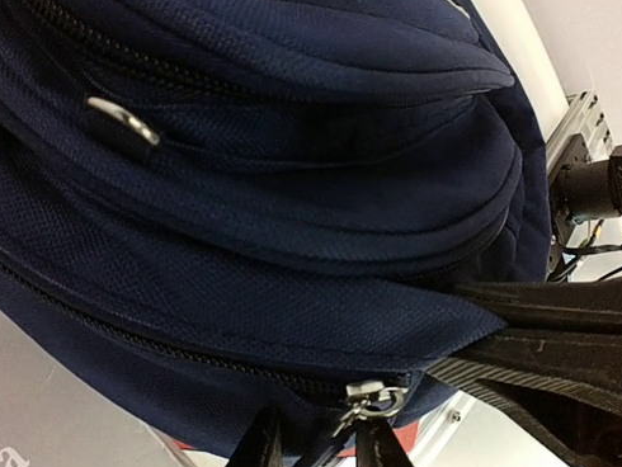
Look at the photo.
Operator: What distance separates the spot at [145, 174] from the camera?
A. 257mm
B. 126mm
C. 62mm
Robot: C. 62mm
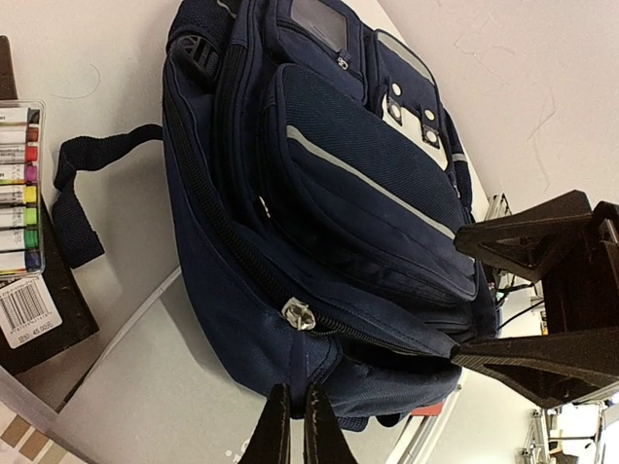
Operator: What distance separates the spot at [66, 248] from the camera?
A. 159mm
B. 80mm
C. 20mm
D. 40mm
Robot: A. 159mm
